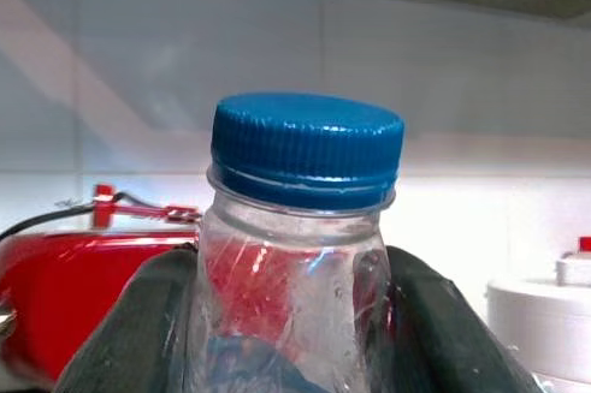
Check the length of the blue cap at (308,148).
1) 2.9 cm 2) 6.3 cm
1
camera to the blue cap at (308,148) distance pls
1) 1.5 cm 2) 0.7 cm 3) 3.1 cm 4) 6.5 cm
4
